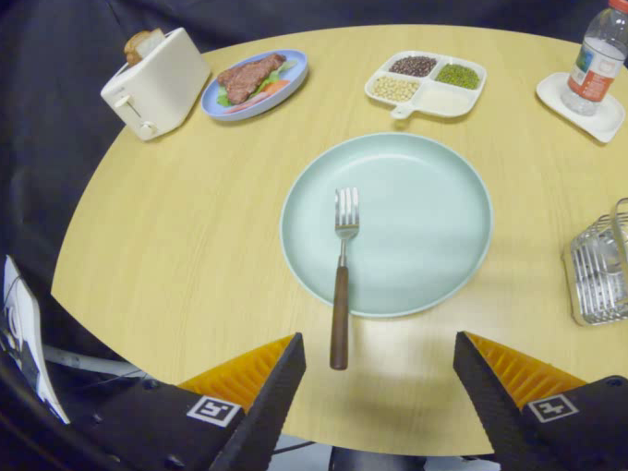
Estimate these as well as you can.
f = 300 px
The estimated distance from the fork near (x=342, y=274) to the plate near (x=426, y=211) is 0.112 meters.
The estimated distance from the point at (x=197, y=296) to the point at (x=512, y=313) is 0.325 meters.
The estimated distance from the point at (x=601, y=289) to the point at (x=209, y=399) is 0.314 meters.
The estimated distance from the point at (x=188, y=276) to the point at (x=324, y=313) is 0.173 meters.
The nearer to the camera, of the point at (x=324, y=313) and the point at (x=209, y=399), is the point at (x=209, y=399).
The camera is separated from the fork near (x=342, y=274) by 0.255 meters.
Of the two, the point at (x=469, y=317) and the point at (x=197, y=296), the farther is the point at (x=197, y=296).
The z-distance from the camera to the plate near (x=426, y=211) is 0.279 meters.
